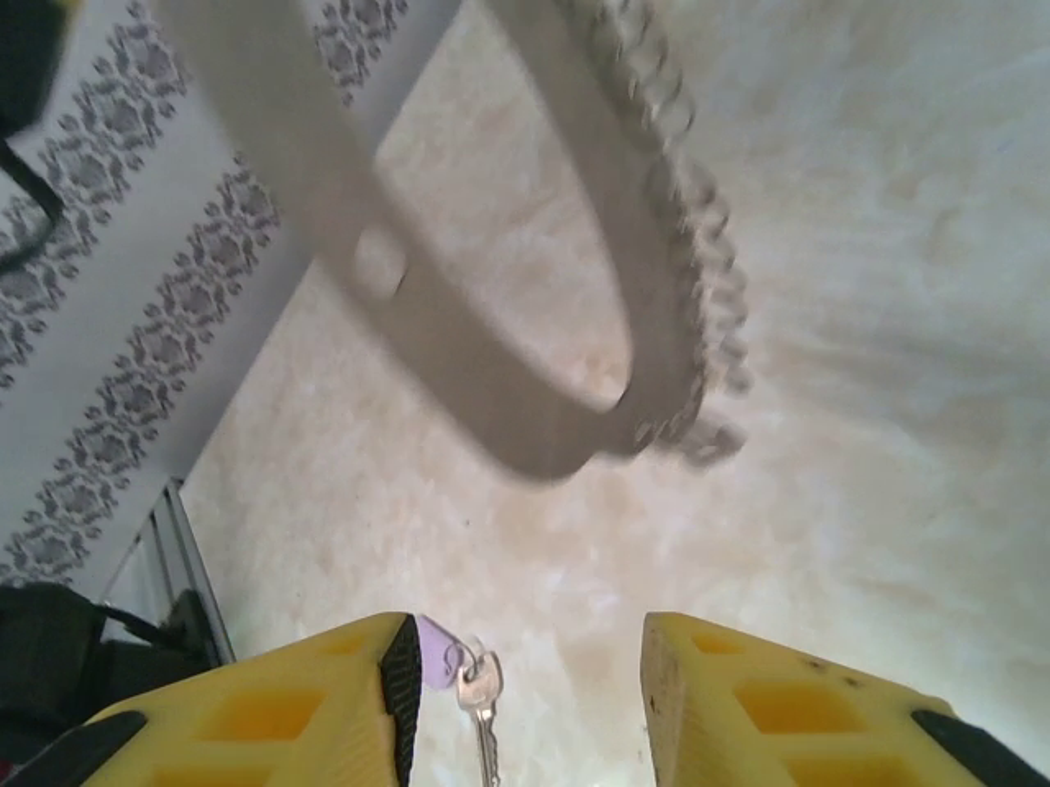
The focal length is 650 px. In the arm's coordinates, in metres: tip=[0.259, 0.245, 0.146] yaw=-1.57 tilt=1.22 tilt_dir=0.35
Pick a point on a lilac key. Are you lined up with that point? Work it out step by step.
Lilac key: pixel (438, 648)
Spot straight below the gripper: (864, 743)
Offset right in the image ~ -0.174 m
Offset up in the image ~ 0.056 m
Image right, in the arm's axes = (cos(yaw), sin(yaw)) = (cos(-1.57), sin(-1.57)) = (0.001, -1.000)
Image up, in the arm's axes = (-sin(yaw), cos(yaw)) = (1.000, 0.001)
Move = offset right * image right + offset up * image up = -0.174 * (0.001, -1.000) + 0.056 * (1.000, 0.001) = (0.056, 0.174) m
Target = tip + move = (0.259, 0.245) + (0.056, 0.174) = (0.315, 0.419) m
Length of the move = sqrt(0.056**2 + 0.174**2) = 0.183 m
Lined up (within 0.02 m)? 0.183 >= 0.02, so no
